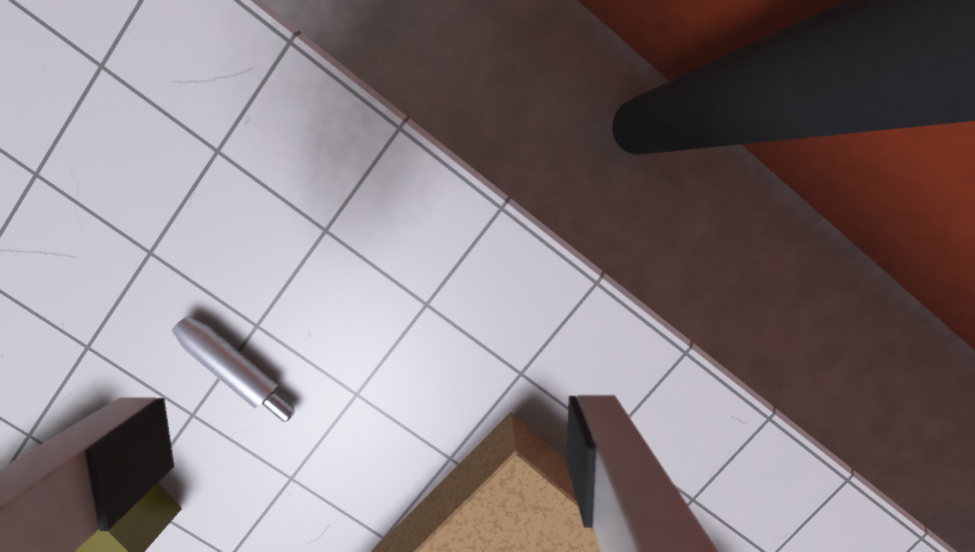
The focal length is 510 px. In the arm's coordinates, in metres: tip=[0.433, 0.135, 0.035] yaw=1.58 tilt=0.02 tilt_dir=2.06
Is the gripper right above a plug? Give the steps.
Plug: at (230, 366)
Going straight down, the gripper lands at: (416, 315)
Gap right in the picture ~ -0.061 m
Gap up in the picture ~ -0.013 m
Picture right, in the arm's axes = (cos(yaw), sin(yaw)) = (cos(1.58), sin(1.58)) = (-0.009, 1.000)
Picture up, in the arm's axes = (-sin(yaw), cos(yaw)) = (-1.000, -0.009)
Move = gap right * picture right + gap up * picture up = -0.061 * (-0.009, 1.000) + (-0.013) * (-1.000, -0.009) = (0.014, -0.061) m
Target = tip + move = (0.433, 0.135) + (0.014, -0.061) = (0.447, 0.074) m
Distance to move = sqrt(0.014**2 + (-0.061)**2) = 0.063 m
Lined up (within 0.02 m)? 0.063 >= 0.02, so no
